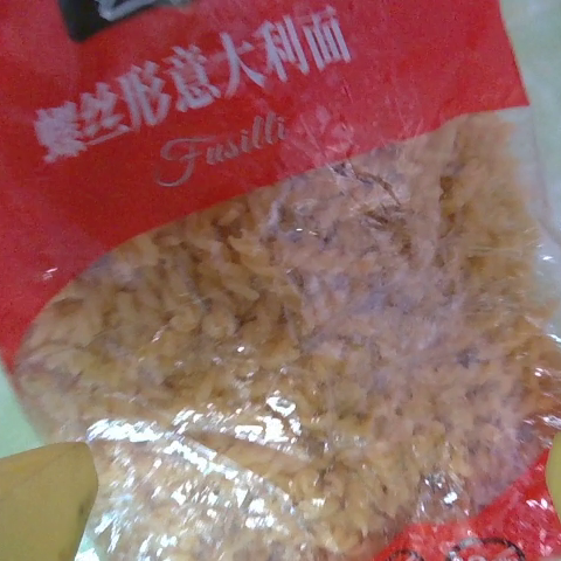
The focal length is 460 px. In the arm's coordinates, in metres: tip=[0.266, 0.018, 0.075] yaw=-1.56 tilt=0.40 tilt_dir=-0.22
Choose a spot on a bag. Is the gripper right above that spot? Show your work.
Bag: pixel (261, 260)
Spot straight below the gripper: (310, 414)
Offset right in the image ≈ -0.012 m
Offset up in the image ≈ 0.041 m
Image right, in the arm's axes = (cos(yaw), sin(yaw)) = (cos(-1.56), sin(-1.56)) = (0.011, -1.000)
Image up, in the arm's axes = (-sin(yaw), cos(yaw)) = (1.000, 0.011)
Move = offset right × image right + offset up × image up = -0.012 × (0.011, -1.000) + 0.041 × (1.000, 0.011) = (0.041, 0.012) m
Target = tip + move = (0.266, 0.018) + (0.041, 0.012) = (0.307, 0.030) m
Length of the move = √(0.041² + 0.012²) = 0.043 m
Lined up (within 0.02 m)? 0.043 ≥ 0.02, so no
